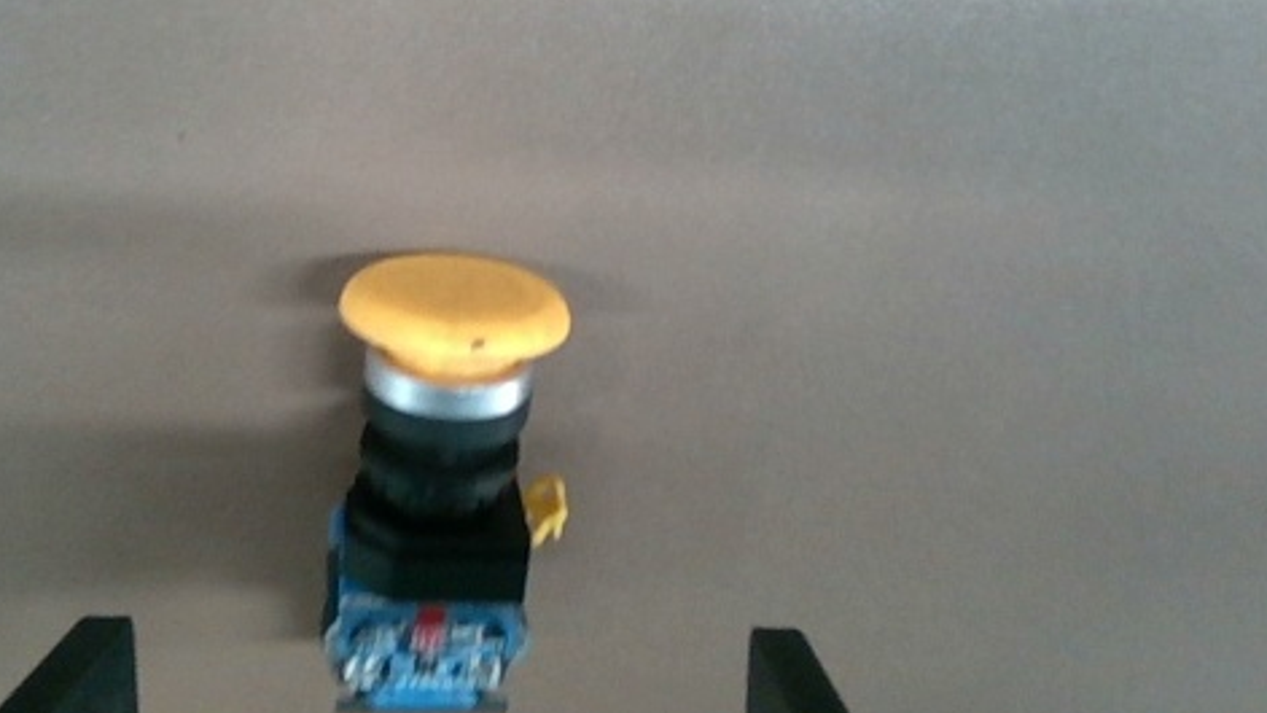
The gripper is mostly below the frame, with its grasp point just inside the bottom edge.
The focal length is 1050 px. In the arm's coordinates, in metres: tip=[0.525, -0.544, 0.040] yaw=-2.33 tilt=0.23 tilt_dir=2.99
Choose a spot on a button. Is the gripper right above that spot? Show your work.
Button: pixel (442, 477)
Spot straight below the gripper: (435, 622)
Error right in the image ≈ 0.002 m
Error up in the image ≈ 0.028 m
Image right, in the arm's axes = (cos(yaw), sin(yaw)) = (cos(-2.33), sin(-2.33)) = (-0.688, -0.725)
Image up, in the arm's axes = (-sin(yaw), cos(yaw)) = (0.725, -0.688)
Move = error right × image right + error up × image up = 0.002 × (-0.688, -0.725) + 0.028 × (0.725, -0.688) = (0.019, -0.021) m
Target = tip + move = (0.525, -0.544) + (0.019, -0.021) = (0.544, -0.565) m
Length of the move = √(0.019² + (-0.021)²) = 0.028 m
Lined up (within 0.02 m)? 0.028 ≥ 0.02, so no
